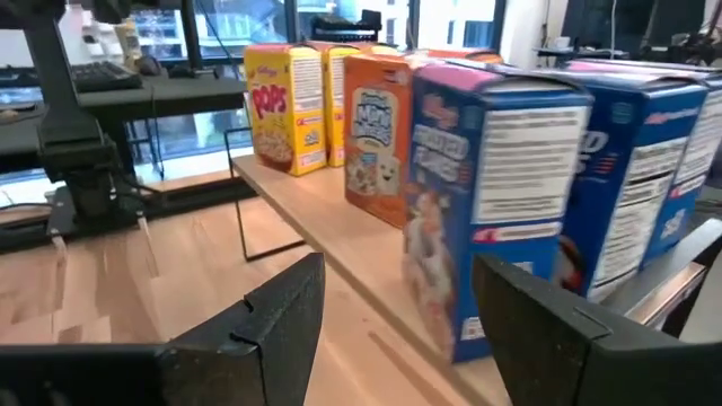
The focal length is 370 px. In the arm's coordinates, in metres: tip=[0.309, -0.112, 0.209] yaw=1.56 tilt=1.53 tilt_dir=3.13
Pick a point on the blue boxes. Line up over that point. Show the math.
Blue boxes: at (495, 203)
Spot straight below the gripper: below the picture
Gap right in the picture ≈ 0.036 m
Gap up in the picture ≈ 0.030 m
Picture right, in the arm's axes = (cos(yaw), sin(yaw)) = (cos(1.56), sin(1.56)) = (0.011, 1.000)
Picture up, in the arm's axes = (-sin(yaw), cos(yaw)) = (-1.000, 0.011)
Move = gap right × picture right + gap up × picture up = 0.036 × (0.011, 1.000) + 0.030 × (-1.000, 0.011) = (-0.030, 0.036) m
New position = tip + move = (0.309, -0.112) + (-0.030, 0.036) = (0.279, -0.076) m
Distance to move = √((-0.030)² + 0.036²) = 0.047 m
Lined up already (within 0.02 m)? 0.047 ≥ 0.02, so no
